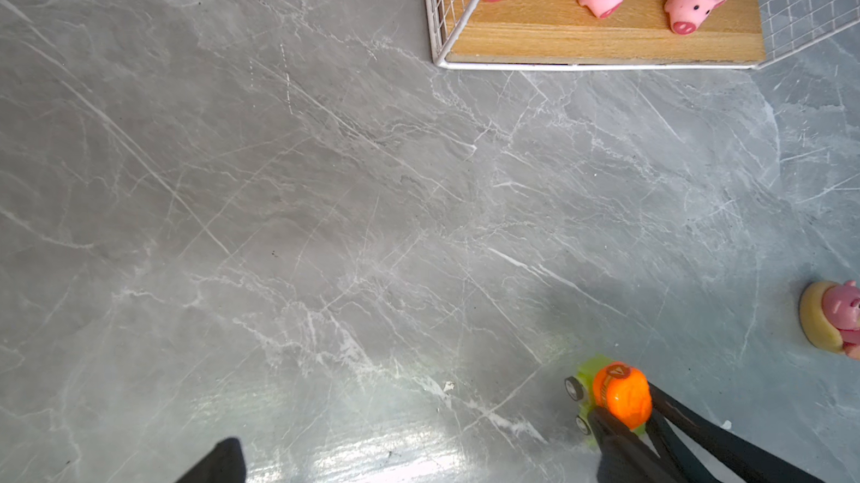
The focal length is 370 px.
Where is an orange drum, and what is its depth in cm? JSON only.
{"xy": [621, 384], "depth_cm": 19.0}
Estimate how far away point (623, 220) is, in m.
0.287
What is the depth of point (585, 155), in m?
0.280
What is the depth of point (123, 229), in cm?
20.1
